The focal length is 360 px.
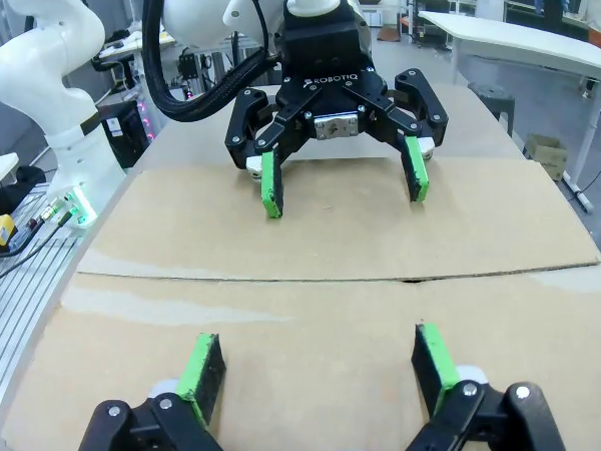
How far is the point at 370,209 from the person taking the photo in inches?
9.89

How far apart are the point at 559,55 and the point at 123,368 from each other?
1.614 m

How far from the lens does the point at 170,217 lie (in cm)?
22.7

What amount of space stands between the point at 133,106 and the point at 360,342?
7.055ft

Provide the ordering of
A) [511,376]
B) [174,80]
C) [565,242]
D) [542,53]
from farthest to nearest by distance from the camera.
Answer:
[174,80] > [542,53] > [565,242] > [511,376]

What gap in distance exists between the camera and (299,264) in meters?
0.194

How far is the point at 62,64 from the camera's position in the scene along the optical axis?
471 millimetres

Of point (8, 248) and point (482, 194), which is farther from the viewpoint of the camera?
point (8, 248)

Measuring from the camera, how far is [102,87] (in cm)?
336.0

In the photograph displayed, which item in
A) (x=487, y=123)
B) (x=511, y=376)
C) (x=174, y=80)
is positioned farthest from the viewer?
(x=174, y=80)

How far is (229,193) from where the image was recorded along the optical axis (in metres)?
0.247

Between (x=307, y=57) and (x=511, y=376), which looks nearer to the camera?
(x=511, y=376)

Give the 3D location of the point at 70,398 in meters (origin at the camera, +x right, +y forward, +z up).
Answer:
(-0.107, 0.132, -0.079)

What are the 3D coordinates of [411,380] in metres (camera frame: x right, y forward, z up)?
(0.047, 0.139, -0.065)

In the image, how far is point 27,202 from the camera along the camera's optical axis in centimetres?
74.2

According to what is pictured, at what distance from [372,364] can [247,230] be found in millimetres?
109

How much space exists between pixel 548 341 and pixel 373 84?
8.52 inches

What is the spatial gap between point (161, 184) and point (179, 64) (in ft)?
6.613

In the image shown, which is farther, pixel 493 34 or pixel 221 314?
pixel 493 34

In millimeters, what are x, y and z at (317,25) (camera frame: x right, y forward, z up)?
(12, 250, 153)

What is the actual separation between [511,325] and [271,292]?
12.4cm

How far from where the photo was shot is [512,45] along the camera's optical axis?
1101 millimetres

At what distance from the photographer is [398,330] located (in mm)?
160
